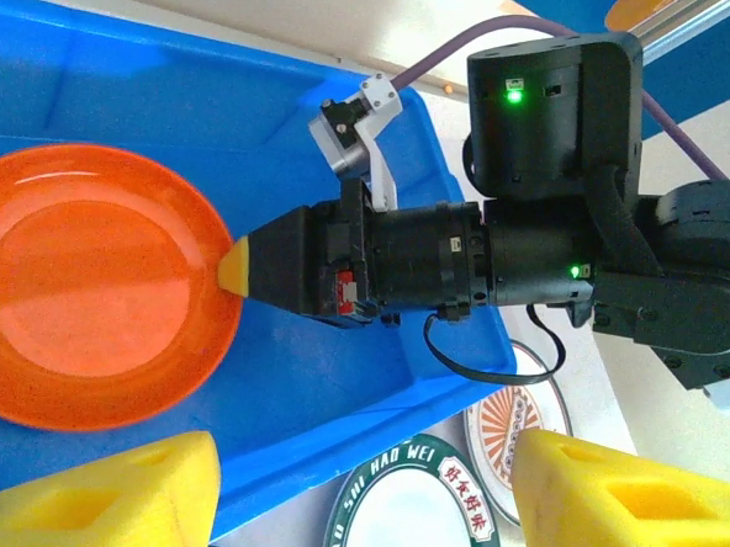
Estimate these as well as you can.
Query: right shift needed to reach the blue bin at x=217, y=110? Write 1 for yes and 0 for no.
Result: 0
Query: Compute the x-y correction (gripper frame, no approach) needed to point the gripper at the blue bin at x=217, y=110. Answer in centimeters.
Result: left 9.4 centimeters, up 3.3 centimeters
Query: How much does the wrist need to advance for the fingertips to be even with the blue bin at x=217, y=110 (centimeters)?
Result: 25.8 centimeters
